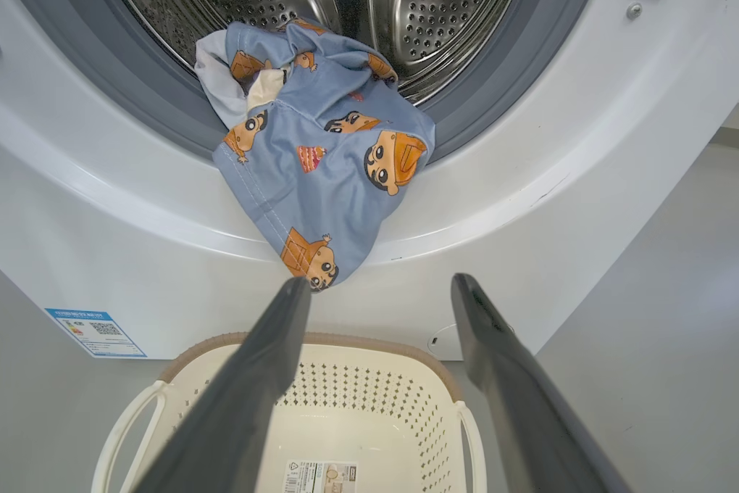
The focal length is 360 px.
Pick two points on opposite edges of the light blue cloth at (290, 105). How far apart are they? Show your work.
Real span ≈ 18.3 cm
Edges: (228, 27), (381, 221)
Span in the image = √((381 - 228)² + (221 - 27)²) = 247 px
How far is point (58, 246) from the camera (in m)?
0.276
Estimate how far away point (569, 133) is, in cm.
25.3
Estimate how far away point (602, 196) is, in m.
0.277
